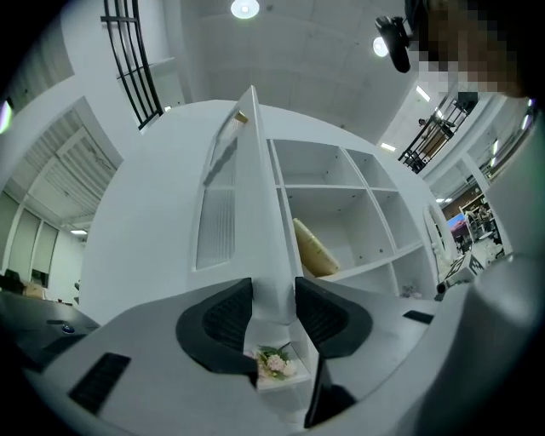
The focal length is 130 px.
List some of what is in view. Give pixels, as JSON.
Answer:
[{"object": "door", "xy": [255, 213]}]

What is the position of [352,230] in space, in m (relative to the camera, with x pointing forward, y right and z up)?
(0.625, 0.430, -0.070)

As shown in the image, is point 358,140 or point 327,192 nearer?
point 327,192

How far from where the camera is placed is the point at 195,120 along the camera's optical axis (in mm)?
1165

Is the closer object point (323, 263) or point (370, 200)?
point (323, 263)

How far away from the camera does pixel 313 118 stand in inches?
57.67

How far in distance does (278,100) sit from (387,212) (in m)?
4.703

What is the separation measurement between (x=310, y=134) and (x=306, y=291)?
4.907 ft

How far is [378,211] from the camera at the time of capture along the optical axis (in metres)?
0.462

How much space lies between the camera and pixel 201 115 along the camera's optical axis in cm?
124.5

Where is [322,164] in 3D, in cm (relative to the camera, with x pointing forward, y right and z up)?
(76.7, 32.4, 34.2)

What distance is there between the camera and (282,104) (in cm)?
345.0

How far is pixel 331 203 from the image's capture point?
23.64 inches

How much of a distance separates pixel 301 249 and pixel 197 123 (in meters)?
1.634

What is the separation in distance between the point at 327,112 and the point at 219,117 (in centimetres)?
432.9

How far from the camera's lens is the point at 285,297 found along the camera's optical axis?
0.302 ft

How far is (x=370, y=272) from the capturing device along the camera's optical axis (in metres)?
0.588

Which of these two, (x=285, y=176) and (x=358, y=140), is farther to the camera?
(x=358, y=140)
